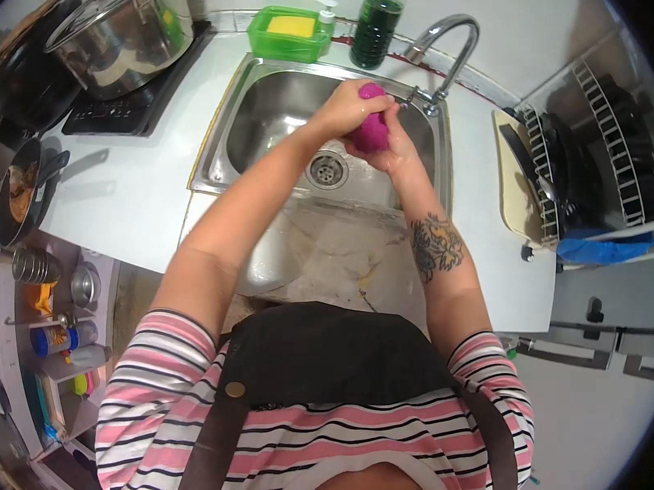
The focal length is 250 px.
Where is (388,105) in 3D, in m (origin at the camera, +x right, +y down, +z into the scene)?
(0.081, -0.175, 0.278)

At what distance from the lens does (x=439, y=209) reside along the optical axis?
0.33 meters

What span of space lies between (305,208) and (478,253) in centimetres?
35.6

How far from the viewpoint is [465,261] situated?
30.0 cm

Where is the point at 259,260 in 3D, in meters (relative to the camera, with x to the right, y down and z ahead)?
(-0.102, 0.024, 0.371)

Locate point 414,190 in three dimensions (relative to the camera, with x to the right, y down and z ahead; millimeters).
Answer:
(125, -77, 340)

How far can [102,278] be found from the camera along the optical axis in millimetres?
994

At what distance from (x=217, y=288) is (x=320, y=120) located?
222 millimetres

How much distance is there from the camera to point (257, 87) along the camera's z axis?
0.42 metres

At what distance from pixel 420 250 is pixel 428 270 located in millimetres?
31

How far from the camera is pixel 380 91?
0.28m

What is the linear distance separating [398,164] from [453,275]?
0.18 m

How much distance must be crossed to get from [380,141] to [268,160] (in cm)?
16.1

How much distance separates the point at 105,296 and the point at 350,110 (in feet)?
4.91

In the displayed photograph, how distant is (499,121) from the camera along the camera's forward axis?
47.3 cm

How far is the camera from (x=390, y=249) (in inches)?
16.01

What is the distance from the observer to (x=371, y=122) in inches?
11.80

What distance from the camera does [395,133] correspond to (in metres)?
0.32
